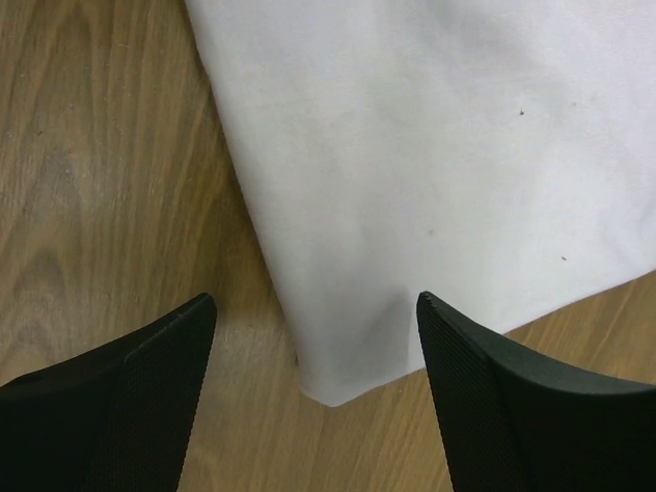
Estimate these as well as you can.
larger camera distance the spot at pixel (123, 359) or the spot at pixel (137, 35) = spot at pixel (137, 35)
excess range of the spot at pixel (504, 315) relative to the spot at pixel (123, 18) (centimetres) = 4.8
range to the spot at pixel (309, 18) (centimetres) = 14.2
nearest to cam (the spot at pixel (336, 252)|the spot at pixel (430, 338)) = spot at pixel (430, 338)
line length the spot at pixel (123, 359) to the spot at pixel (430, 338) (centimetres) = 8.8
